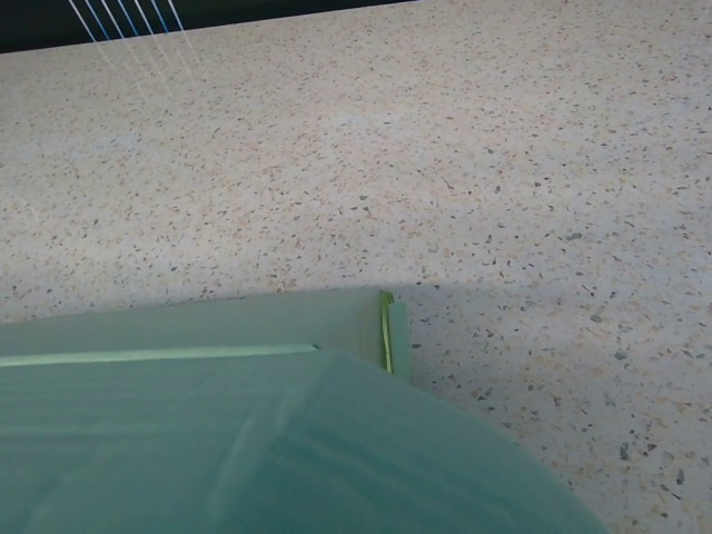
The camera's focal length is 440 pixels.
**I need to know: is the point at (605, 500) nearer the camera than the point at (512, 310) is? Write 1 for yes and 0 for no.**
1

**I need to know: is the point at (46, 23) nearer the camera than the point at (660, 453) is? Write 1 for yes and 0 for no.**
0

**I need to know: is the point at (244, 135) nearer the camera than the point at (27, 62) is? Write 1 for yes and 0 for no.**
1

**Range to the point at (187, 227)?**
25.3 cm

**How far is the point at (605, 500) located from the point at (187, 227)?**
23.5 cm

